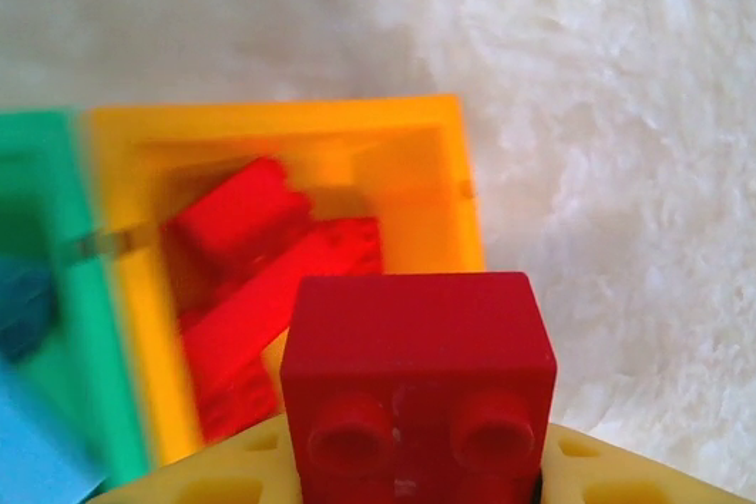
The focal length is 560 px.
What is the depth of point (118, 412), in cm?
14.7
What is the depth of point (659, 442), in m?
0.388
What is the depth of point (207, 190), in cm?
21.4
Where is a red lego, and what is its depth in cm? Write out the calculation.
Location: (419, 376)
Endpoints: (291, 428), (546, 428)
Apparent size = 546 - 291 = 255 px
Real size: about 2.9 cm
Distance from the camera = focal length * real size / apparent size = 560 * 2.9 / 255 = 6.4 cm
